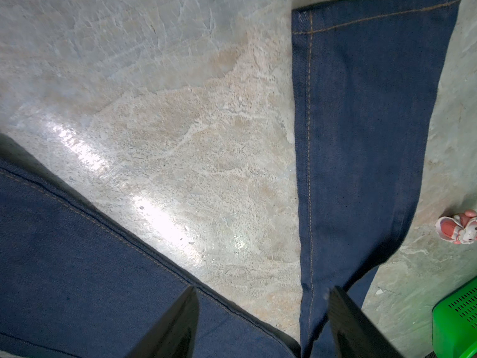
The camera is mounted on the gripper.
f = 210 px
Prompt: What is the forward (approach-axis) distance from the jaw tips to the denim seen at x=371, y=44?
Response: 15.4 cm

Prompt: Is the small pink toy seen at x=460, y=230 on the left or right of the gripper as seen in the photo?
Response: Right

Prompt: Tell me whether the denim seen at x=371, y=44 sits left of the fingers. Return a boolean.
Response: False

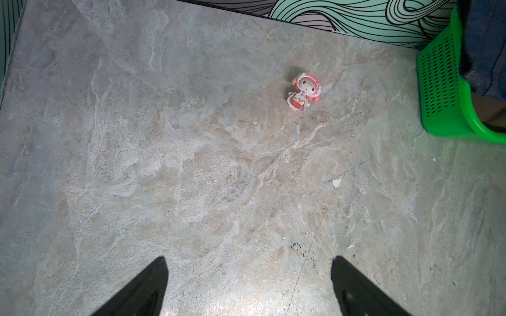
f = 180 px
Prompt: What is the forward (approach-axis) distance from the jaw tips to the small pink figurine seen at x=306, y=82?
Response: 28.3 cm

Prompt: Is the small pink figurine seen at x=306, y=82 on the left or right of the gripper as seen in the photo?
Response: Right

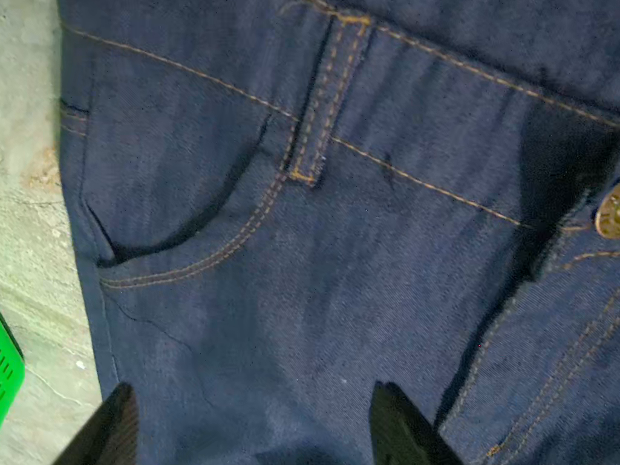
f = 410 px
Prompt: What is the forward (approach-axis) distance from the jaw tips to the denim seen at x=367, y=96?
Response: 7.2 cm

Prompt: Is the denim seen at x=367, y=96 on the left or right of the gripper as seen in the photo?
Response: Right

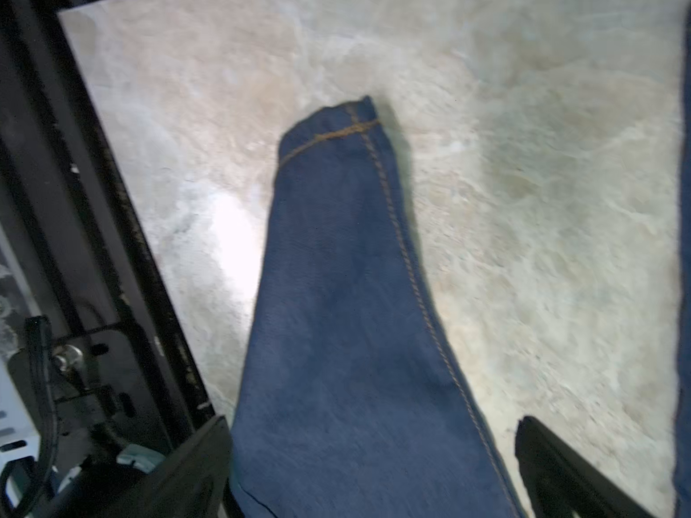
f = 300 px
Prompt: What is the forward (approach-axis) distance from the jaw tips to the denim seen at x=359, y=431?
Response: 7.0 cm

